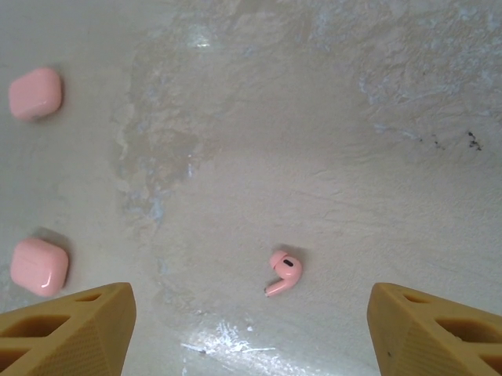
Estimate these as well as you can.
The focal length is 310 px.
The lateral offset of the earbud at column 286, row 265 from the gripper fingertips is 21 millimeters to the right.
The left/right displacement of the pink rounded box at column 39, row 265 relative to the tool tip is 186 millimeters to the left.
The estimated depth of the pink rounded box at column 39, row 265 from the camera is 268 millimeters.
Along where the gripper points, the separation between its tips and the earbud at column 286, row 265 is 79 millimeters.
